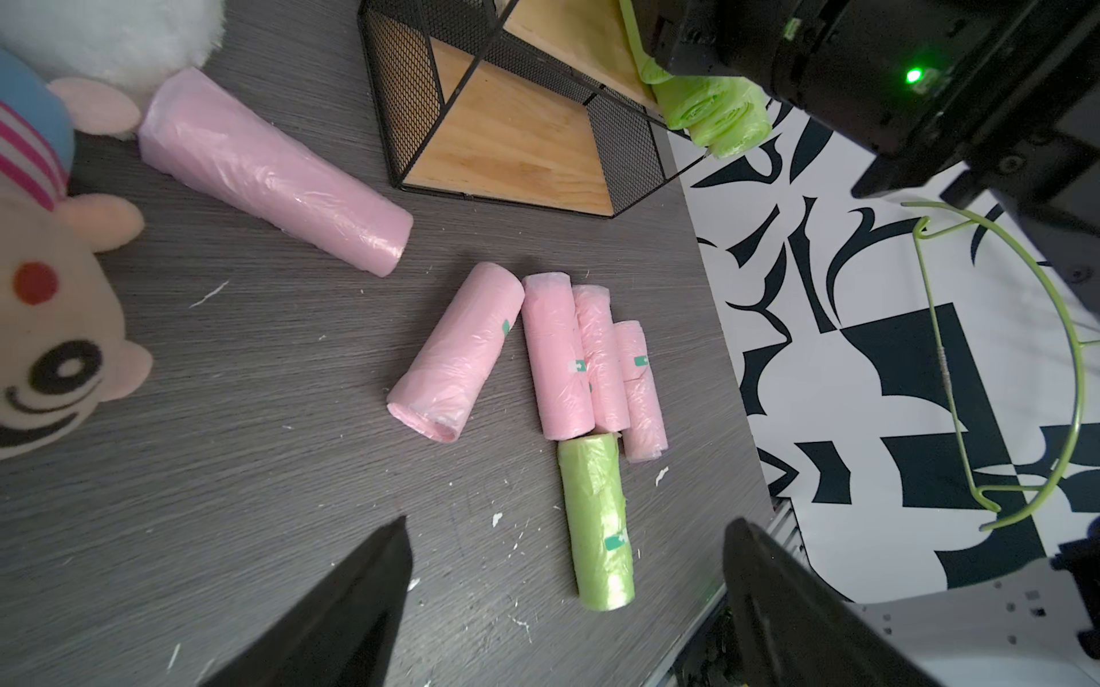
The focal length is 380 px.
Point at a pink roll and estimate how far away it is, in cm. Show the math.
Location: (204, 139)
Edge pixels: (255, 215), (297, 141)
Size in pixels = √((297 - 255)² + (215 - 141)²) = 85 px
Actual size ≈ 5.0 cm
Depth = focal length × actual size / size in pixels = 380 × 5.0 / 85 = 22.4 cm
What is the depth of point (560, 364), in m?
0.349
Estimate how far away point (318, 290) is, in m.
0.266
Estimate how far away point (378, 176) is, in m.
0.319
